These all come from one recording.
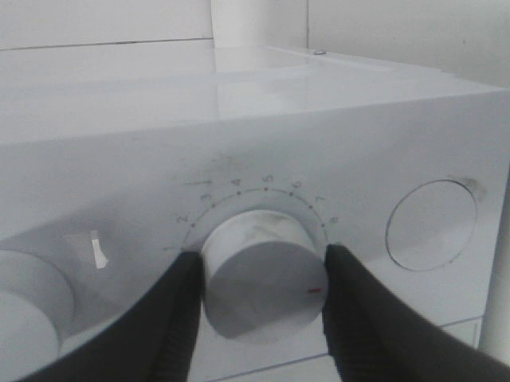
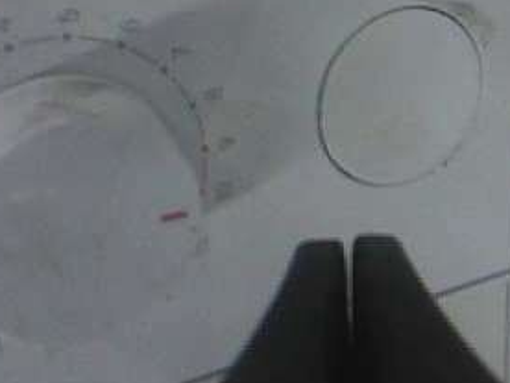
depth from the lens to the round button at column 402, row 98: 16.6 cm
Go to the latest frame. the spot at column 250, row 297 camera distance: 17.3 cm
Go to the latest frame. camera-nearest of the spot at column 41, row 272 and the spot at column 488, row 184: the spot at column 41, row 272
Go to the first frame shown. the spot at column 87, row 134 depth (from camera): 10.3 cm
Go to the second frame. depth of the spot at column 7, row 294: 13.7 cm
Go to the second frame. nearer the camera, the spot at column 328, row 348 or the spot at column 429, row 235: the spot at column 328, row 348
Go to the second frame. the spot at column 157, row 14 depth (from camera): 14.2 cm
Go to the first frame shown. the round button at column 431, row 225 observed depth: 13.5 cm
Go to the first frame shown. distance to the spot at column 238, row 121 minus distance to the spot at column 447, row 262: -3.6 cm
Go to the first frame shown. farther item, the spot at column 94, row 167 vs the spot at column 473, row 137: the spot at column 473, row 137
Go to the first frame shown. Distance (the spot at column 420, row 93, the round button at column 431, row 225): 4.4 cm
